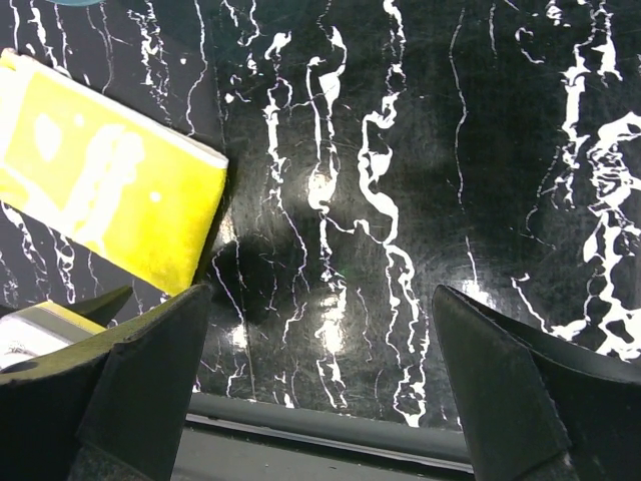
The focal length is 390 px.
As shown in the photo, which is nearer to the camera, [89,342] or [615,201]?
[89,342]

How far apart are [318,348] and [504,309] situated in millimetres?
141

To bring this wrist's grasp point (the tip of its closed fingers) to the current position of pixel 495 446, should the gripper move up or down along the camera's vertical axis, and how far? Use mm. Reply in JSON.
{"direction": "down", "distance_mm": 32}

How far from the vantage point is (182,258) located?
32.4cm

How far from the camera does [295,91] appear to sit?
273mm

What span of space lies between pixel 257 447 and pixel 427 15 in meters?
0.370

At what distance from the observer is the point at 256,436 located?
0.360m

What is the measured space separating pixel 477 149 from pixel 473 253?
0.066 m

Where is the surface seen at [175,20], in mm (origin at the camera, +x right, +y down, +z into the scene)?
(-112, -169, 293)

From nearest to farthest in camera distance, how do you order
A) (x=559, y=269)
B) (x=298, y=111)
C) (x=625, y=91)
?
1. (x=625, y=91)
2. (x=559, y=269)
3. (x=298, y=111)

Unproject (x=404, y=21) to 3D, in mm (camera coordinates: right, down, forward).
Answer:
(49, -138, 240)

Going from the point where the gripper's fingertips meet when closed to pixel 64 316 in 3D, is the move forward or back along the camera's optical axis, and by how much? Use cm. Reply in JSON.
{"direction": "forward", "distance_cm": 2.0}

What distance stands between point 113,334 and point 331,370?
237 mm

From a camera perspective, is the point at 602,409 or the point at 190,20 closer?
the point at 602,409

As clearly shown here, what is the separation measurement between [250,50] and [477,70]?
0.508 ft

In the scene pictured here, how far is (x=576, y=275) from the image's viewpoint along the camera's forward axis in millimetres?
238

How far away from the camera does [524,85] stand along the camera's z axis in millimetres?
226

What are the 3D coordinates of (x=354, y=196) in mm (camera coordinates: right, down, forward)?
(21, -34, 276)

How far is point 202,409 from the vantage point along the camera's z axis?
0.377m

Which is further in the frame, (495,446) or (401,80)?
(401,80)

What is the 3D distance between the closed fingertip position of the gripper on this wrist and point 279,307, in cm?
17.5

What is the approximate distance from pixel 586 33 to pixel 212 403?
39.7 centimetres

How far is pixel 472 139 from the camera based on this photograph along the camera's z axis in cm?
24.2

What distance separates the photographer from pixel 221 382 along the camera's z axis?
1.173 ft

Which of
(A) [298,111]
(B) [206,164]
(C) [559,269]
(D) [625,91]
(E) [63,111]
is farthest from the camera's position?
(E) [63,111]

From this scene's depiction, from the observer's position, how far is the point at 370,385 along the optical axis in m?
0.306

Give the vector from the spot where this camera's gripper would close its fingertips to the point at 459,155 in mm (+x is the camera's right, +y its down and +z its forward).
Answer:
(87, -75, 97)
